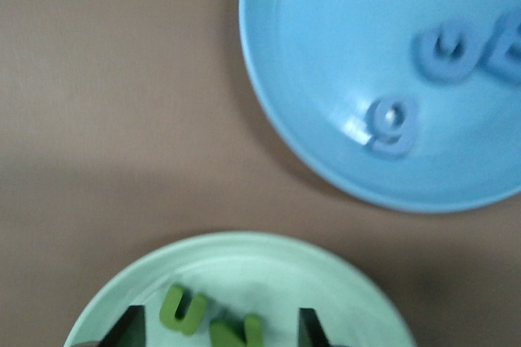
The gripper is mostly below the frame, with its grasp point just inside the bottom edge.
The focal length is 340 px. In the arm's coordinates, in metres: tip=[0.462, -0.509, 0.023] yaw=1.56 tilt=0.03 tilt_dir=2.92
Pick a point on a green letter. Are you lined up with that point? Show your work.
Green letter: at (225, 342)
Where the gripper would land: (224, 311)
Gap right in the image ≈ 0.001 m
Gap up in the image ≈ -0.013 m
Image right, in the arm's axes = (cos(yaw), sin(yaw)) = (cos(1.56), sin(1.56)) = (0.011, 1.000)
Image up, in the arm's axes = (-sin(yaw), cos(yaw)) = (-1.000, 0.011)
Move = gap right × image right + gap up × image up = 0.001 × (0.011, 1.000) + (-0.013) × (-1.000, 0.011) = (0.013, 0.001) m
Target = tip + move = (0.462, -0.509) + (0.013, 0.001) = (0.475, -0.508) m
Distance to move = √(0.013² + 0.001²) = 0.013 m
Lined up (within 0.02 m)? 0.013 < 0.02, so yes
